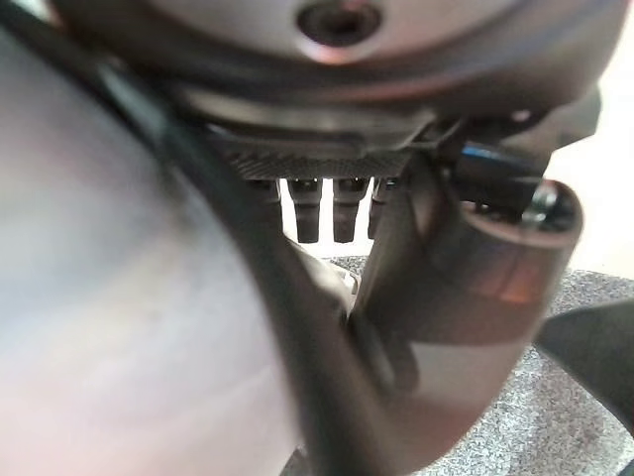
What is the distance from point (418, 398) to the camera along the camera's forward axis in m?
0.080

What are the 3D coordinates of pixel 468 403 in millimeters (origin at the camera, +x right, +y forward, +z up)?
(36, 80, -39)

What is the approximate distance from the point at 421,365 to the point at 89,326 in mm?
71

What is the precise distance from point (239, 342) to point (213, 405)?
1.7 cm

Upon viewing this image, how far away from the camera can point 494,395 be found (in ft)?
0.262

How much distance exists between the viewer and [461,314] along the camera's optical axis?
0.222 feet

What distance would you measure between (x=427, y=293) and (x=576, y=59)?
0.048 m

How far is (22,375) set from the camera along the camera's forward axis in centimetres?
5.2

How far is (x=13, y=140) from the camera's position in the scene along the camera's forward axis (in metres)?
0.044

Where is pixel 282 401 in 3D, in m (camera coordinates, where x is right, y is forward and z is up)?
(-0.011, 0.068, -0.033)

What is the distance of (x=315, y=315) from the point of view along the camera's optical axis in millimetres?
63

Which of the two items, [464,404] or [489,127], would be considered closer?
[489,127]

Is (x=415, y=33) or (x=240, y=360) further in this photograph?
(x=240, y=360)

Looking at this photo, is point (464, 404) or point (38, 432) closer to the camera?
point (38, 432)

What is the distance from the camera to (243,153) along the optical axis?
6.9 centimetres

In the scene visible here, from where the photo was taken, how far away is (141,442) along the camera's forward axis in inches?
2.54

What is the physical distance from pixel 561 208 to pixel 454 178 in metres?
0.024

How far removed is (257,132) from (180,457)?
74 millimetres

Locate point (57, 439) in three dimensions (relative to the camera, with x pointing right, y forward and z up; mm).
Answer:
(-52, 56, -35)

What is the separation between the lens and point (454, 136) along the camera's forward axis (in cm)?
6.1

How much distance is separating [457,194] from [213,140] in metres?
0.052
